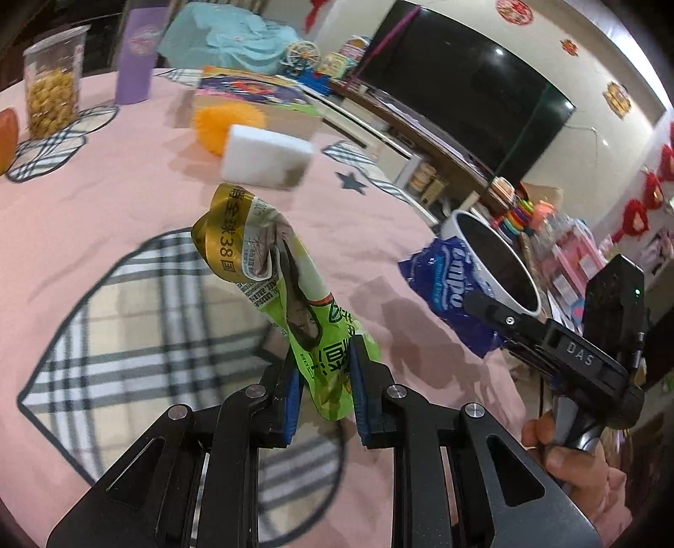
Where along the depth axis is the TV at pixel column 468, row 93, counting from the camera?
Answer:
97.6 centimeters.
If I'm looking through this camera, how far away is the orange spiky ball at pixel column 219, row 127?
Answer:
It's about 20.7 centimeters away.
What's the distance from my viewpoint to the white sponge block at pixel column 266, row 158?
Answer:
20.9 centimeters or so.
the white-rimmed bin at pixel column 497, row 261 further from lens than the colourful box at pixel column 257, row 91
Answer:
yes
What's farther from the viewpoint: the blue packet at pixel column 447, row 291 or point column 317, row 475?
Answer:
It would be the blue packet at pixel column 447, row 291.
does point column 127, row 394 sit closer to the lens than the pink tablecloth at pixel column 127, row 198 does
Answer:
yes
